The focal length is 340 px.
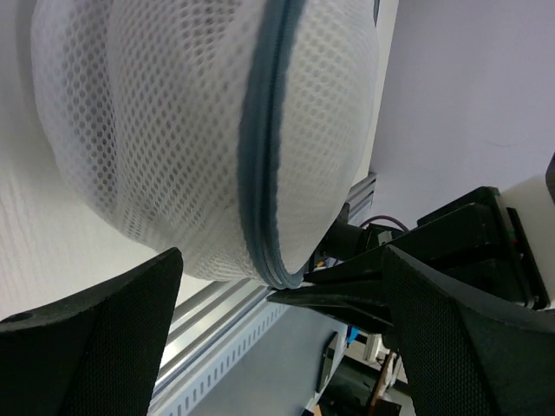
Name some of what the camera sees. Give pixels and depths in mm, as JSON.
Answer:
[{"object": "laundry bag", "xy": [165, 130], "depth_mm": 117}]

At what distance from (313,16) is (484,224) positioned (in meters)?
0.12

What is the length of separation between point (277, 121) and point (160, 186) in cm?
5.3

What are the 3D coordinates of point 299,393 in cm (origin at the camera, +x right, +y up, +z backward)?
(3.8, -40.7, -74.6)

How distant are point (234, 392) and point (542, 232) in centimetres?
41.2

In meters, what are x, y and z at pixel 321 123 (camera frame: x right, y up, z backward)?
(0.014, 0.032, -0.126)

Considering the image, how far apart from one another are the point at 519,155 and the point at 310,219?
68.7 centimetres

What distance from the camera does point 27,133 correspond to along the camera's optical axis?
162mm

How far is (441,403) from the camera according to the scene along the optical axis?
9.1 centimetres

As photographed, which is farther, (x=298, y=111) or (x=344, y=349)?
(x=344, y=349)

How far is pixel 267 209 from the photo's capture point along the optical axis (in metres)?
0.12

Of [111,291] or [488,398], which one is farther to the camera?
[111,291]

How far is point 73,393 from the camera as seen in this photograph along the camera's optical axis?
72 millimetres

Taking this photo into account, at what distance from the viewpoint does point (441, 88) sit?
684mm

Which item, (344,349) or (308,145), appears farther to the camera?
(344,349)

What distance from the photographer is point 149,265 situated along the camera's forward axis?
0.12 meters

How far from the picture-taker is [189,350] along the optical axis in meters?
0.33

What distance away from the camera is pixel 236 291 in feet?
1.25
